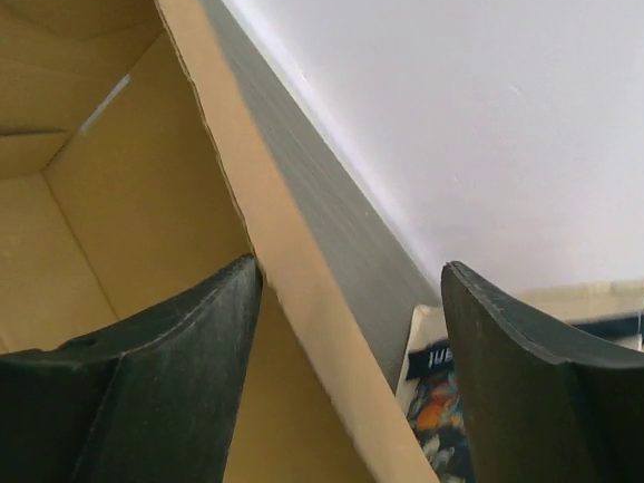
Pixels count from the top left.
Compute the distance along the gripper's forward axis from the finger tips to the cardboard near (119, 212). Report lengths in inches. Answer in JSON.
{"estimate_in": 3.3}
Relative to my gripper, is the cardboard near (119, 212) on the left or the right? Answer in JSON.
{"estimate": "left"}
